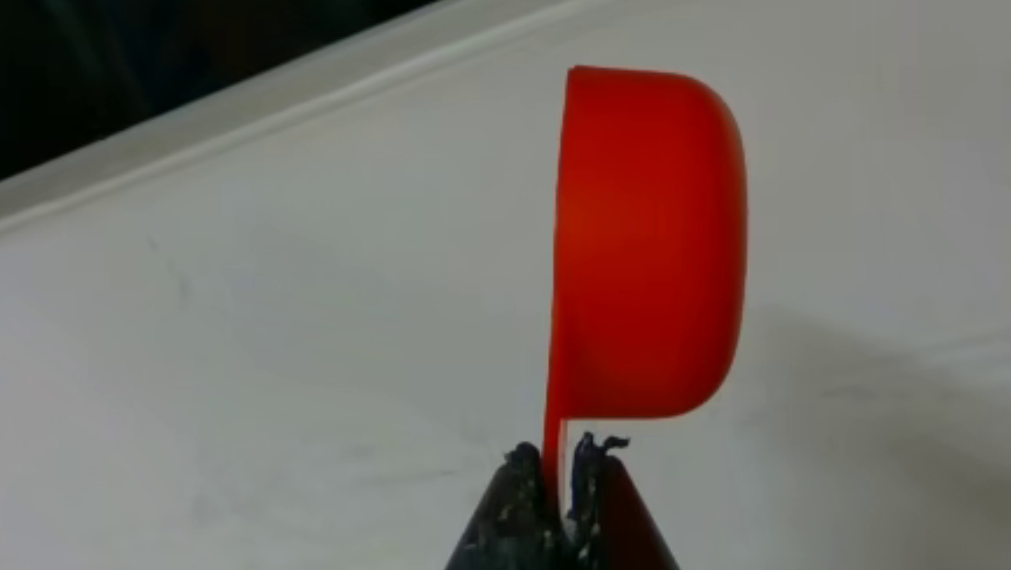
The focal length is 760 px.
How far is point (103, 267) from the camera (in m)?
0.432
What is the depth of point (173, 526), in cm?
50.5
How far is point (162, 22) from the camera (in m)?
1.689
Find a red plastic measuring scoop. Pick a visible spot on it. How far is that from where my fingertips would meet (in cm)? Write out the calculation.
Where the fingertips would meet: pixel (544, 536), depth: about 9.5 cm
Red plastic measuring scoop: pixel (650, 230), depth: about 9.5 cm
Ahead = object depth - fingertip depth = 9.5 - 9.5 = 0.0 cm
Right of the fingertips: about 1.3 cm
Down from the fingertips: about -3.8 cm
Distance = sqrt(ahead^2 + right^2 + down^2) = sqrt(0.0^2 + 1.3^2 + (-3.8)^2) = 4.0 cm
